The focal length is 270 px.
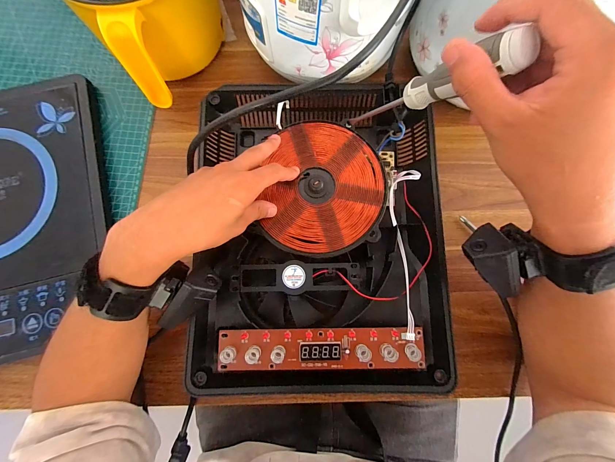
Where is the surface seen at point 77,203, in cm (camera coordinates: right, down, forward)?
(-28.8, -3.4, 33.9)

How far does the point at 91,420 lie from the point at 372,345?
264mm

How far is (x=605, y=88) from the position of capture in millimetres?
125

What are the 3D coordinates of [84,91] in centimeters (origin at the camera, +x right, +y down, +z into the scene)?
(-29.8, -18.6, 36.2)

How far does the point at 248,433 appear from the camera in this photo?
450mm

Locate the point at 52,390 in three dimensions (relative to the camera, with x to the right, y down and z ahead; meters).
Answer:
(-0.221, 0.138, 0.235)

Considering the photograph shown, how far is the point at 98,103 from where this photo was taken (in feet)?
1.209

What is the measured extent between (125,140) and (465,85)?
0.398 meters

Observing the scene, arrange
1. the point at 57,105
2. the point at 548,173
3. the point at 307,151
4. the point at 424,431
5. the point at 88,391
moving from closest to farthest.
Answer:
1. the point at 548,173
2. the point at 88,391
3. the point at 307,151
4. the point at 57,105
5. the point at 424,431

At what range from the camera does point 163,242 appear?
194mm

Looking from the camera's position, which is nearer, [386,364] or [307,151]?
[386,364]

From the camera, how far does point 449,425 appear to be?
1.533 feet

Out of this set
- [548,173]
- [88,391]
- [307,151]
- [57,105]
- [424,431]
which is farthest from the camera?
[424,431]

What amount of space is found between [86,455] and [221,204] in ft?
0.772

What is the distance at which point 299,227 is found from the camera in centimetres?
30.2

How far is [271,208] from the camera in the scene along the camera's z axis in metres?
0.291

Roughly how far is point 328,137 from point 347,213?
9.3 centimetres

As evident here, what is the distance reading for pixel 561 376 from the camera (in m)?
0.243

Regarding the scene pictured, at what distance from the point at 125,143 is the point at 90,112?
2.36 inches

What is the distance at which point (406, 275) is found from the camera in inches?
11.61

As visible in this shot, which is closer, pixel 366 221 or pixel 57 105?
pixel 366 221

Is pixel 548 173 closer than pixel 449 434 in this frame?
Yes

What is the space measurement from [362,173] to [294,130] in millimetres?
95
